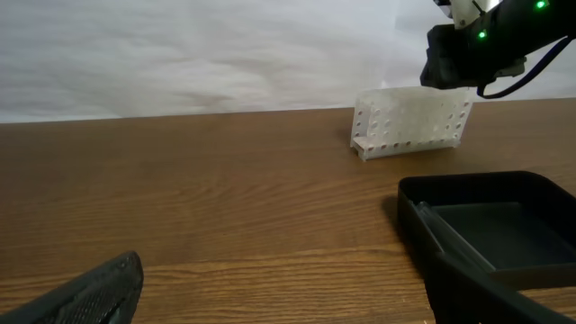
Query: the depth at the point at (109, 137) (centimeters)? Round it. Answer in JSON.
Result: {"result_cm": 53}
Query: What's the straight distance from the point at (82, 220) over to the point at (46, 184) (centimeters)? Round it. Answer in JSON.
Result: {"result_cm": 12}
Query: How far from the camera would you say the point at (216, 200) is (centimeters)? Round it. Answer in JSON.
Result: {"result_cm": 38}
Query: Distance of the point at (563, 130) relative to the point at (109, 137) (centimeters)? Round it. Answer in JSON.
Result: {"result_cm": 85}
